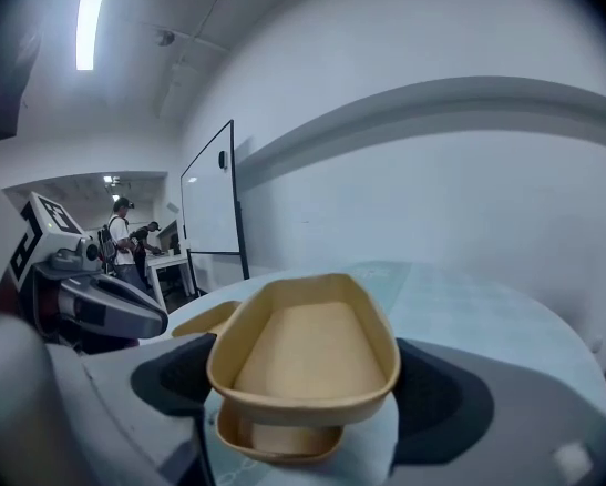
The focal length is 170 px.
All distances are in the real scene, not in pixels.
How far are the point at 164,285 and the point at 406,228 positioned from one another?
3.610m

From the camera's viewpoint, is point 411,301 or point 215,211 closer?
point 411,301

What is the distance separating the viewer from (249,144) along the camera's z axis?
3.514 ft

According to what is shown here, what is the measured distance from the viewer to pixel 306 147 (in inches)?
38.36

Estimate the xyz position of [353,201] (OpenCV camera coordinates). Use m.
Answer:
(0.266, -0.219, 0.848)

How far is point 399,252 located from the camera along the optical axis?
2.422 feet

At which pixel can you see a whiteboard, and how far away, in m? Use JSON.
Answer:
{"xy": [213, 212], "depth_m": 1.191}

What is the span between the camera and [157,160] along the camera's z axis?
2018 millimetres

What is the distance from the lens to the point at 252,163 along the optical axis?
121.9 centimetres

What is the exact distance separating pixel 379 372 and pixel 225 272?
1991 millimetres

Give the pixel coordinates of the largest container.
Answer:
(303, 350)

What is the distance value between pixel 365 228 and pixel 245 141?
102.8 centimetres

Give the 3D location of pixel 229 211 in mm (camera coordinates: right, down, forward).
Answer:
(-475, -210, 1036)

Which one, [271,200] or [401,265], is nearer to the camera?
[401,265]

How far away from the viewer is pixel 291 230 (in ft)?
3.702

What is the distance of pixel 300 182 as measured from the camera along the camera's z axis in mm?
1035

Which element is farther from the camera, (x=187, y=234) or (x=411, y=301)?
(x=187, y=234)

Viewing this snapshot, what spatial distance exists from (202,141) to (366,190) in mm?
1921

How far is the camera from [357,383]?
0.289 feet
